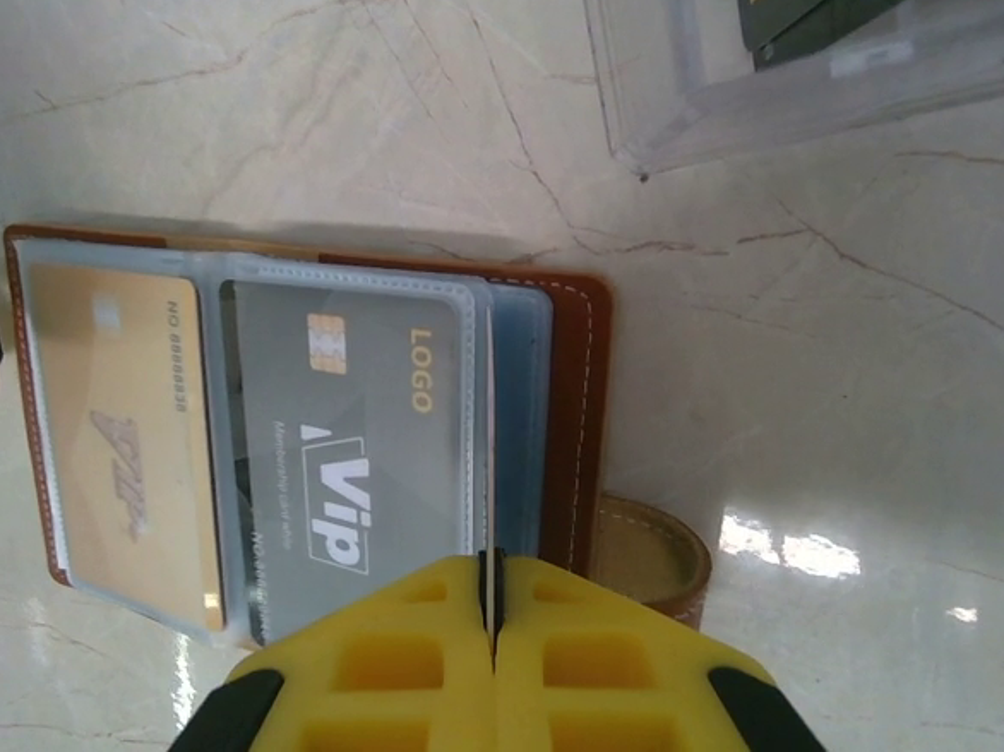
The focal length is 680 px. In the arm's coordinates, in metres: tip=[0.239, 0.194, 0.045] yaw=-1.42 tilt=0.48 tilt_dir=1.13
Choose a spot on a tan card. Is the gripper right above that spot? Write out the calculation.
Tan card: at (120, 427)
Going straight down, the gripper lands at: (561, 504)
Error right in the picture ≈ -0.107 m
Error up in the picture ≈ 0.003 m
Picture right, in the arm's axes = (cos(yaw), sin(yaw)) = (cos(-1.42), sin(-1.42)) = (0.150, -0.989)
Picture up, in the arm's axes = (-sin(yaw), cos(yaw)) = (0.989, 0.150)
Move = error right × picture right + error up × picture up = -0.107 × (0.150, -0.989) + 0.003 × (0.989, 0.150) = (-0.013, 0.106) m
Goal = tip + move = (0.239, 0.194) + (-0.013, 0.106) = (0.226, 0.300) m
Length of the move = √((-0.013)² + 0.106²) = 0.107 m
Lined up (within 0.02 m)? 0.107 ≥ 0.02, so no
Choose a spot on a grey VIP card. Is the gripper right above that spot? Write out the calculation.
Grey VIP card: at (353, 444)
Going straight down, the gripper lands at: (561, 504)
Error right in the picture ≈ -0.040 m
Error up in the picture ≈ 0.007 m
Picture right, in the arm's axes = (cos(yaw), sin(yaw)) = (cos(-1.42), sin(-1.42)) = (0.150, -0.989)
Picture up, in the arm's axes = (-sin(yaw), cos(yaw)) = (0.989, 0.150)
Move = error right × picture right + error up × picture up = -0.040 × (0.150, -0.989) + 0.007 × (0.989, 0.150) = (0.001, 0.041) m
Goal = tip + move = (0.239, 0.194) + (0.001, 0.041) = (0.240, 0.235) m
Length of the move = √(0.001² + 0.041²) = 0.041 m
Lined up (within 0.02 m)? 0.041 ≥ 0.02, so no
